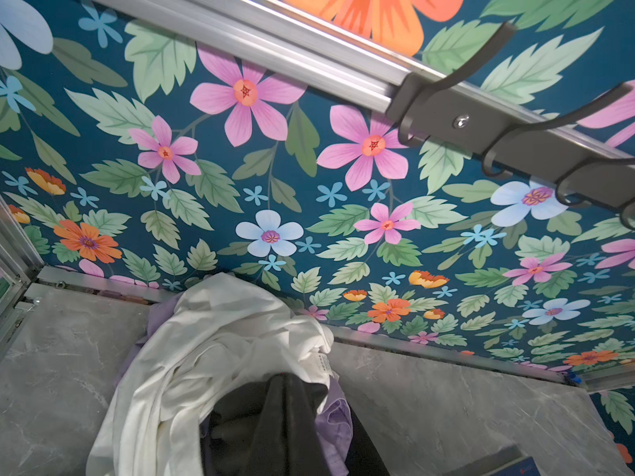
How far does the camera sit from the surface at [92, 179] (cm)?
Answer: 27.3
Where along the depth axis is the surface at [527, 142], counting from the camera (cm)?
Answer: 21.5
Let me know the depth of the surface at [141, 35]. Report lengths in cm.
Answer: 18.1
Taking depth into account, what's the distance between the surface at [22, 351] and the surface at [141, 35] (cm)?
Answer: 40.1
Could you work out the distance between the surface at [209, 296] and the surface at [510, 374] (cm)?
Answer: 65.6
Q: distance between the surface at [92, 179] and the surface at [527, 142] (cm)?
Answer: 41.0
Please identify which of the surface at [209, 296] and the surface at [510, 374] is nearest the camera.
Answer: surface at [209, 296]
